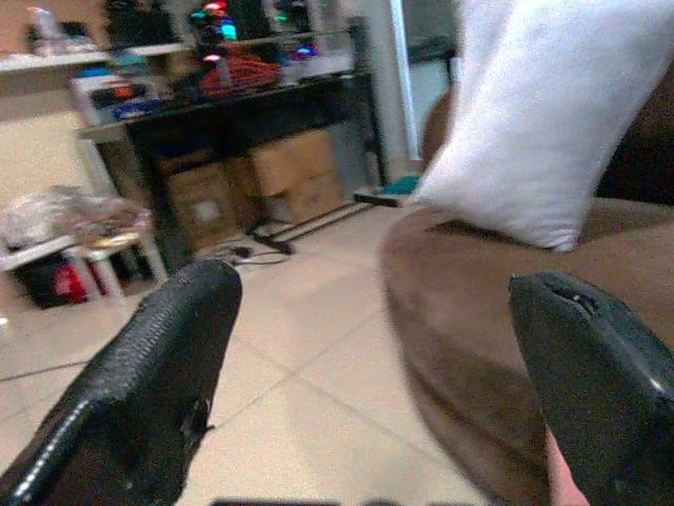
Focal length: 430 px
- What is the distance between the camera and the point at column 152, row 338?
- Around 2.6 in
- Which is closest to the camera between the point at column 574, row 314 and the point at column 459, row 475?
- The point at column 574, row 314
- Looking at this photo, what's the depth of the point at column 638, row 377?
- Around 2.5 in
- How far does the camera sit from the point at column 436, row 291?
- Around 26.0 in
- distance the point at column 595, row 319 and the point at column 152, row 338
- Around 2.9 in
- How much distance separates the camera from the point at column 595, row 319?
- Around 2.9 in
